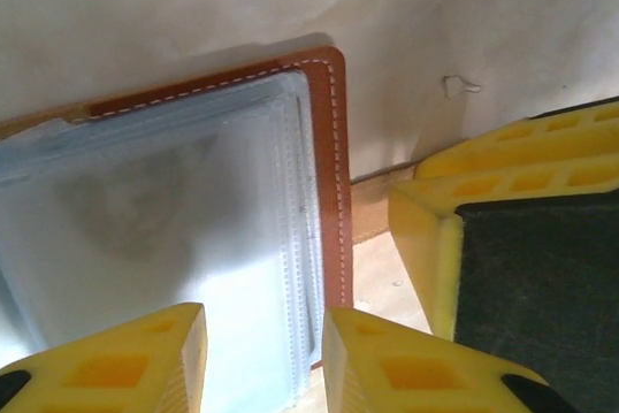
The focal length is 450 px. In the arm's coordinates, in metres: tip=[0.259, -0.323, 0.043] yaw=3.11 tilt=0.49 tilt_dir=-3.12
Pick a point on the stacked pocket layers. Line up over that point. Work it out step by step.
Stacked pocket layers: pixel (292, 261)
Spot straight below the gripper: (234, 283)
Offset right in the image ≈ 0.017 m
Offset up in the image ≈ -0.001 m
Image right, in the arm's axes = (cos(yaw), sin(yaw)) = (cos(3.11), sin(3.11)) = (-1.000, 0.032)
Image up, in the arm's axes = (-sin(yaw), cos(yaw)) = (-0.032, -1.000)
Move = offset right × image right + offset up × image up = 0.017 × (-1.000, 0.032) + (-0.001) × (-0.032, -1.000) = (-0.017, 0.002) m
New position = tip + move = (0.259, -0.323) + (-0.017, 0.002) = (0.242, -0.321) m
Length of the move = √((-0.017)² + 0.002²) = 0.017 m
Already lined up (within 0.02 m)? 0.017 < 0.02, so yes
